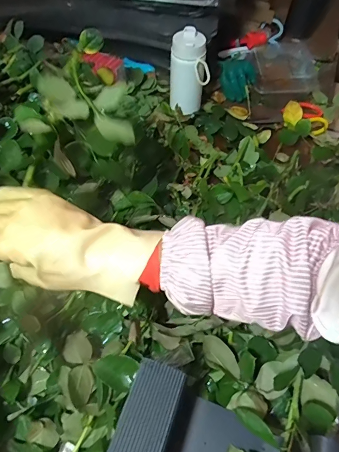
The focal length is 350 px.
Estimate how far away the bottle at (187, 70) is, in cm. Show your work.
Endpoints: (189, 25), (189, 114)
True size ≈ 19.3 cm
Size in pixels = 114 − 25 = 89 px
Distance = focal length × true size / size in pixels = 350 × 19.3 / 89 = 75.9 cm
